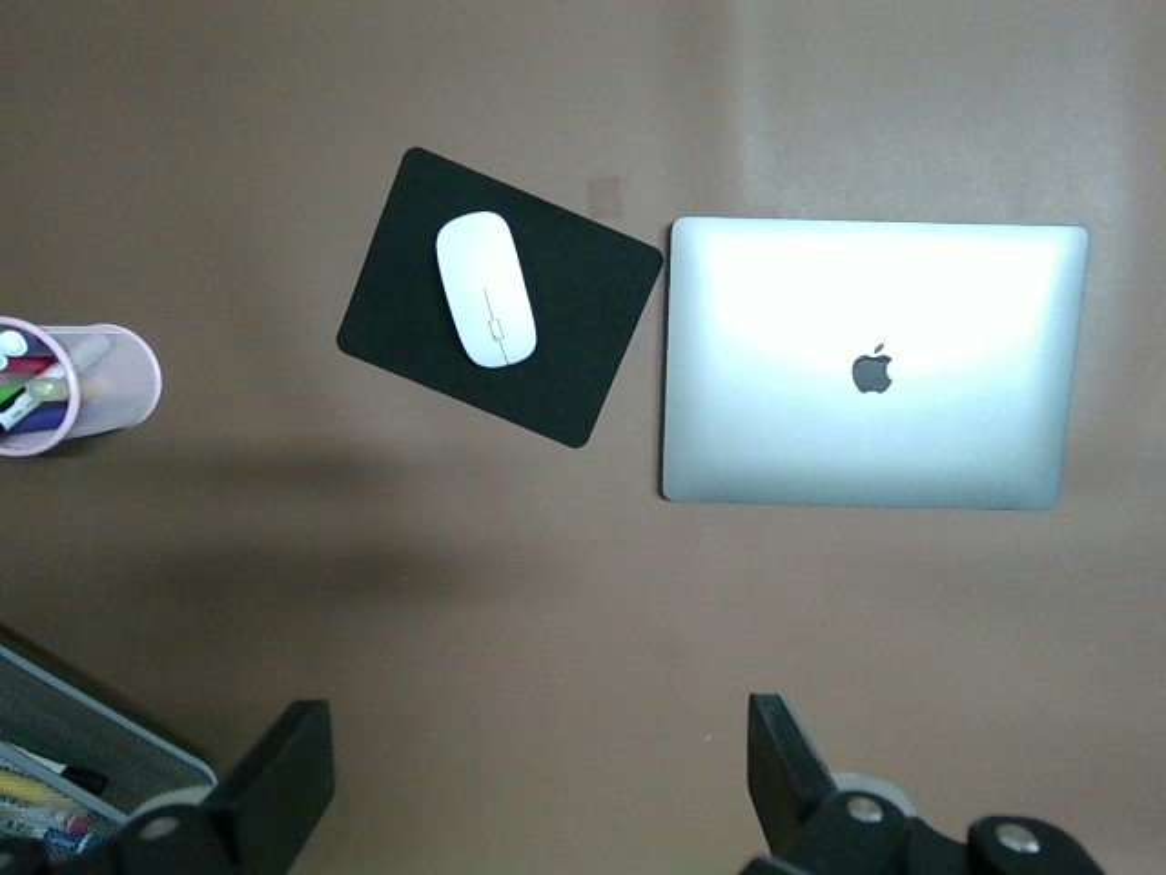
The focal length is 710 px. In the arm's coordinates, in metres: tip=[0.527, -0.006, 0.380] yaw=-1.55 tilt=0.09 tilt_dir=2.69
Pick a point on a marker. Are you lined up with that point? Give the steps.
Marker: at (19, 341)
Spot straight below the gripper: (594, 444)
Offset right in the picture ≈ -0.346 m
Offset up in the picture ≈ 0.087 m
Picture right, in the arm's axes = (cos(yaw), sin(yaw)) = (cos(-1.55), sin(-1.55)) = (0.021, -1.000)
Picture up, in the arm's axes = (-sin(yaw), cos(yaw)) = (1.000, 0.021)
Move = offset right × picture right + offset up × picture up = -0.346 × (0.021, -1.000) + 0.087 × (1.000, 0.021) = (0.080, 0.348) m
Goal = tip + move = (0.527, -0.006) + (0.080, 0.348) = (0.607, 0.342) m
Distance to move = √(0.080² + 0.348²) = 0.357 m
Lined up (within 0.02 m)? 0.357 ≥ 0.02, so no
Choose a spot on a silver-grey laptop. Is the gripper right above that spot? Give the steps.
Silver-grey laptop: at (860, 363)
Spot straight below the gripper: (594, 444)
Offset right in the picture ≈ 0.198 m
Offset up in the picture ≈ 0.059 m
Picture right, in the arm's axes = (cos(yaw), sin(yaw)) = (cos(-1.55), sin(-1.55)) = (0.021, -1.000)
Picture up, in the arm's axes = (-sin(yaw), cos(yaw)) = (1.000, 0.021)
Move = offset right × picture right + offset up × picture up = 0.198 × (0.021, -1.000) + 0.059 × (1.000, 0.021) = (0.063, -0.197) m
Goal = tip + move = (0.527, -0.006) + (0.063, -0.197) = (0.590, -0.203) m
Distance to move = √(0.063² + (-0.197)²) = 0.207 m
Lined up (within 0.02 m)? 0.207 ≥ 0.02, so no
